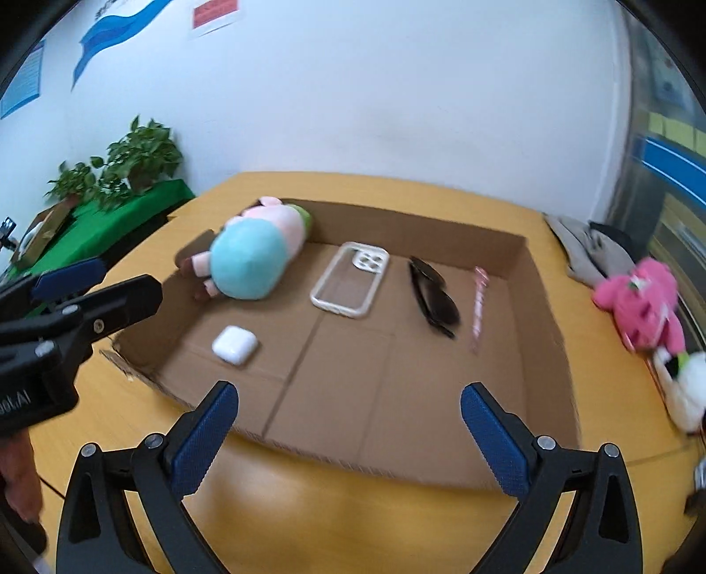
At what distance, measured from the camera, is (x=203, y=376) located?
28.6 cm

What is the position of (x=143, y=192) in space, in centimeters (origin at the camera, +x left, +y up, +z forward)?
(97.3, 52.0, 94.0)

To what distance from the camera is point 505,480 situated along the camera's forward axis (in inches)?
2.57

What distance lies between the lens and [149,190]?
957mm

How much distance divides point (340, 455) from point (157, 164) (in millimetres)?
1321

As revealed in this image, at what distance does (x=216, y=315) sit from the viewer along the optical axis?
1.170 feet

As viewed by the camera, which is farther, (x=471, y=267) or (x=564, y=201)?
(x=564, y=201)

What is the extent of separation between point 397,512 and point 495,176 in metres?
0.877

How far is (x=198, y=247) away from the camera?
342mm

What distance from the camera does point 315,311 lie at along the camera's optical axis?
14.64 inches

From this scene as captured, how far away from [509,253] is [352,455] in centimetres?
38.7

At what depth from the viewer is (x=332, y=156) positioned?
84.0 centimetres

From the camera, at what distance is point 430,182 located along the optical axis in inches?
31.28

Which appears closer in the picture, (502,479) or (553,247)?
(502,479)

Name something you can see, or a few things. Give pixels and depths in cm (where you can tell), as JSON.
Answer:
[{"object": "pink plush", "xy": [640, 305]}, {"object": "panda plush", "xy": [684, 384]}, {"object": "white earbud case", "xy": [235, 345], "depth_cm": 30.1}, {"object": "pink pen", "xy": [479, 305], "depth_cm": 38.4}, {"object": "pink-and-teal plush toy", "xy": [249, 254], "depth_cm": 32.5}, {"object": "shallow cardboard box", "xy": [543, 318], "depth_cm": 27.5}]

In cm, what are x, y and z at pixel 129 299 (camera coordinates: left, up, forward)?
(11.6, 0.1, 11.0)

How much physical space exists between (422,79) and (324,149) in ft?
1.348

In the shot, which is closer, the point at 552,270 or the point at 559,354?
the point at 559,354
